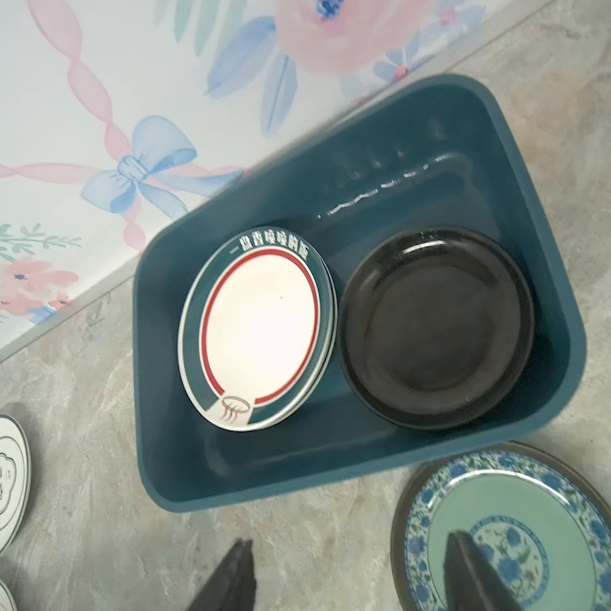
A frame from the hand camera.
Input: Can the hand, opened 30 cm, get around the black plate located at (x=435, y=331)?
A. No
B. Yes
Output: B. Yes
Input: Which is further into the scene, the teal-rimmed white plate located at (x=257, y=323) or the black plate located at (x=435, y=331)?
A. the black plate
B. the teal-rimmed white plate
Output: B. the teal-rimmed white plate
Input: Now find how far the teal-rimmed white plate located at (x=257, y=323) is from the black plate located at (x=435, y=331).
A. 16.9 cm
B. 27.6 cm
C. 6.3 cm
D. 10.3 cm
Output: A. 16.9 cm
